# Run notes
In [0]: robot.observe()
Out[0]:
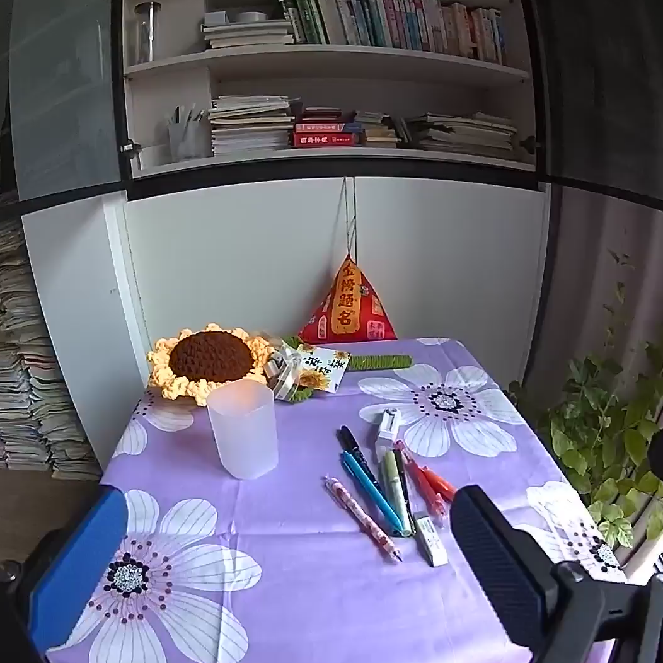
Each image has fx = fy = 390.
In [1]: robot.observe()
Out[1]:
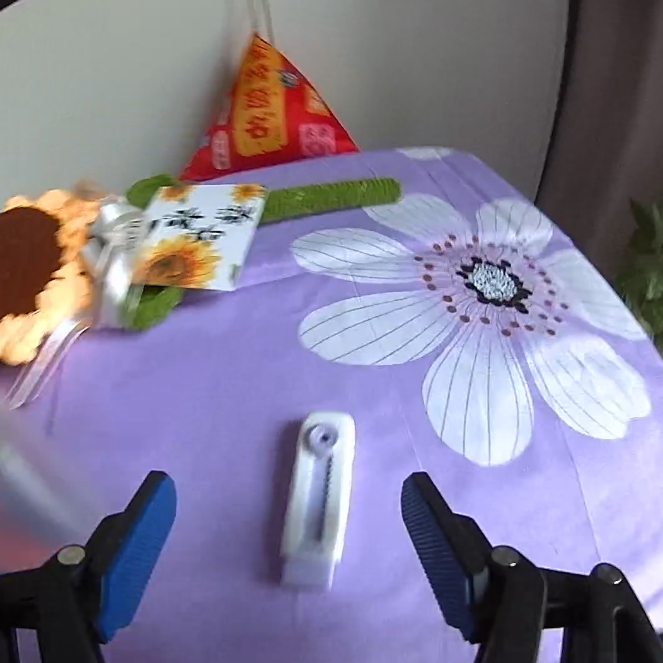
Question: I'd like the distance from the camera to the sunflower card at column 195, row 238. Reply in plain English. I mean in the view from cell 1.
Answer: About 23.7 cm.

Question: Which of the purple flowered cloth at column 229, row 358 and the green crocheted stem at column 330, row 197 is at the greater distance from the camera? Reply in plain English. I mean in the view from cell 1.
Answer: The green crocheted stem sits farther back.

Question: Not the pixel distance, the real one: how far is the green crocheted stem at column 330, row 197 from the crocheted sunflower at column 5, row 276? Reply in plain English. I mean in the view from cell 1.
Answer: approx 24.3 cm

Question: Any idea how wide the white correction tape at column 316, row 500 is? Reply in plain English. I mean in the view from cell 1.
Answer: roughly 2.5 cm

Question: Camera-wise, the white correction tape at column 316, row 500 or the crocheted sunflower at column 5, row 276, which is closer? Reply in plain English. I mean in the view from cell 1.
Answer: Looks like the white correction tape.

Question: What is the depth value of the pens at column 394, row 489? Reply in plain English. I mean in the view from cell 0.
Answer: Roughly 39.7 cm from the viewpoint.

